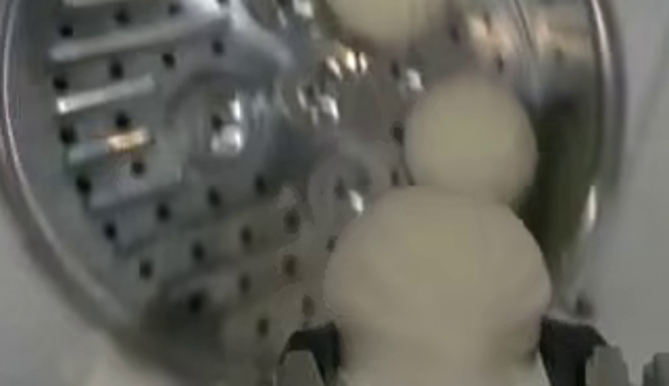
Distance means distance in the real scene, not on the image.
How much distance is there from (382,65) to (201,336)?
17.1 cm

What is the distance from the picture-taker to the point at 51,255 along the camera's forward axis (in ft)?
1.014

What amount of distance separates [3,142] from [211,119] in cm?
9.2

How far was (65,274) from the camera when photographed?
0.310 metres

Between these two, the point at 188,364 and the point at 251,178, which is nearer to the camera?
the point at 188,364

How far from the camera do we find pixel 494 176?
0.356 m

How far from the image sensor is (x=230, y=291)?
0.350 meters

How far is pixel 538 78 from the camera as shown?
1.257 ft

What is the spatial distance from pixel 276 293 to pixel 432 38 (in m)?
0.167

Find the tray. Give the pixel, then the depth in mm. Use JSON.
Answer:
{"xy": [188, 122], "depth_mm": 347}

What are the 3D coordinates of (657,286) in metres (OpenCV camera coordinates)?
(0.257, 0.075, 0.521)

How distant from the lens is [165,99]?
13.54 inches

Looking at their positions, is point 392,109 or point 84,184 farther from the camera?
point 392,109

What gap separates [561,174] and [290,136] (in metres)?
0.147

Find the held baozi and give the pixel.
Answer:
(432,288)

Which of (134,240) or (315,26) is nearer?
(134,240)

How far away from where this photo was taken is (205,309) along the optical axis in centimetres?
34.5

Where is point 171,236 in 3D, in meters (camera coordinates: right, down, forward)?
(-0.077, 0.021, 0.341)

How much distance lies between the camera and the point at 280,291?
35.9 centimetres
